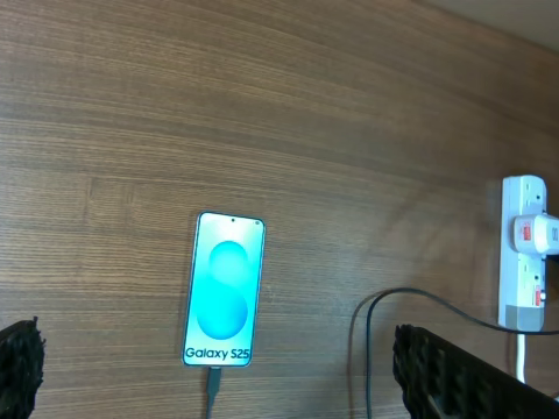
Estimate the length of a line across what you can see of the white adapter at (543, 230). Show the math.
True size ≈ 5.4 cm
Opposite edges: (543, 213), (543, 256)
Size in pixels = 256 - 213 = 43 px
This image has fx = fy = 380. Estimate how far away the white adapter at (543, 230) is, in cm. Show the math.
Distance from the camera = focal length · true size / size in pixels = 380 · 5.4 / 43 = 47.7 cm
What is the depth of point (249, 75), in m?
0.401
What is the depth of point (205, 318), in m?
0.360
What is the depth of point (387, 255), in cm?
44.6
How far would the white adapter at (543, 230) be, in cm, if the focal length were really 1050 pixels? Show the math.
Distance from the camera = focal length · true size / size in pixels = 1050 · 5.4 / 43 = 131.9 cm
